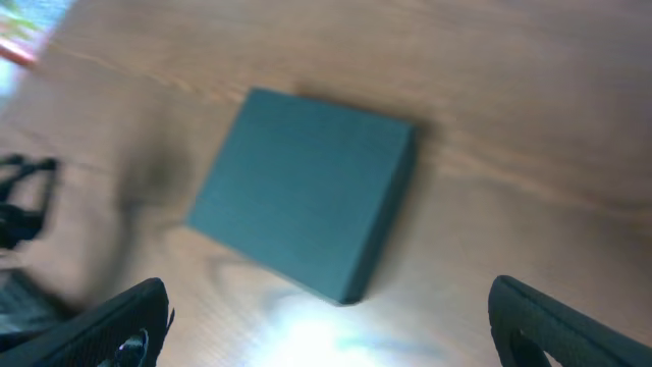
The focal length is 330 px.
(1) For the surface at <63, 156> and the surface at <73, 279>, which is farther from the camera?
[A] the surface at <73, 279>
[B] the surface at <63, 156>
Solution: [B] the surface at <63, 156>
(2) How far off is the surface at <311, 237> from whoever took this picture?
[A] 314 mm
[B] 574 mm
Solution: [A] 314 mm
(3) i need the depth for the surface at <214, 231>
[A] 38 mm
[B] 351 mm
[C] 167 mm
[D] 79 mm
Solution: [B] 351 mm
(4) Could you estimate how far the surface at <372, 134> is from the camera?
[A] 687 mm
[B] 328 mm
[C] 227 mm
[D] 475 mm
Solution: [B] 328 mm
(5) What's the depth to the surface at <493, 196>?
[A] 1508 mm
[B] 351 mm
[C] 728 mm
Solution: [B] 351 mm
